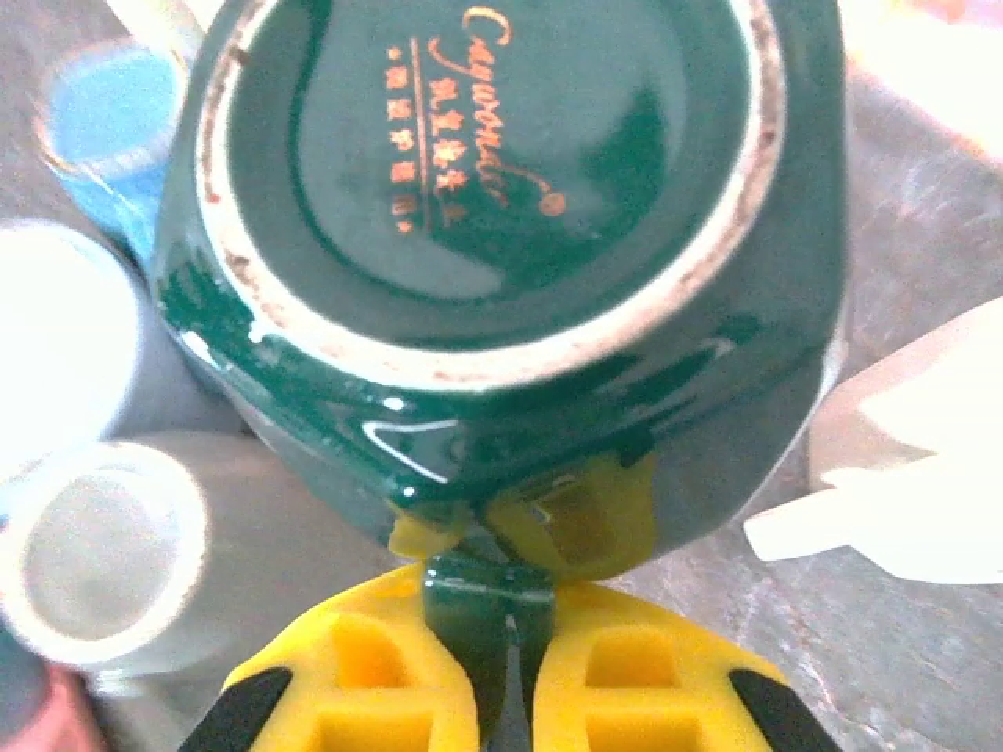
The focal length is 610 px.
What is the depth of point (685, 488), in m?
0.07
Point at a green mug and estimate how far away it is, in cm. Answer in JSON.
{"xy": [503, 259], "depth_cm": 5.6}
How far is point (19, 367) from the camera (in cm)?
19.0
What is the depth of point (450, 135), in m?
0.06
